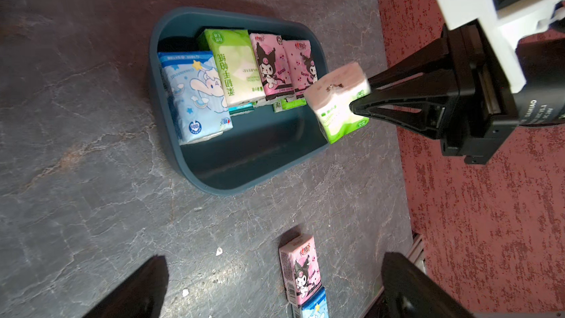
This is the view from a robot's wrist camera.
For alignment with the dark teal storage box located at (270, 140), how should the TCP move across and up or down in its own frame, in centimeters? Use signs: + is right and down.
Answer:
[-0.8, 6.6]
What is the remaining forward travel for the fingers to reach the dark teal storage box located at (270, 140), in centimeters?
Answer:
23.1
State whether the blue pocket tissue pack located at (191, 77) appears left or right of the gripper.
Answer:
left
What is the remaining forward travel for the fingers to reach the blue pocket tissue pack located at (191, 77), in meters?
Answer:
0.138
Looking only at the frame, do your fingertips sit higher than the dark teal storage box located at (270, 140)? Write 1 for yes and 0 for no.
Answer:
0
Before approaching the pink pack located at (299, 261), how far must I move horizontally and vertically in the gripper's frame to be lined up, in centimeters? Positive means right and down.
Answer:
[3.3, 19.5]
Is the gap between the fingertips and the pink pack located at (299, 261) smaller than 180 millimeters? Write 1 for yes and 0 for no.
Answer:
0
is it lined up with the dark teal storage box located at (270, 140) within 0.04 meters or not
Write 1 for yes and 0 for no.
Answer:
0
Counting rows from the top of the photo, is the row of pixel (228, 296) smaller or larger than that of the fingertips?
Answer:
larger
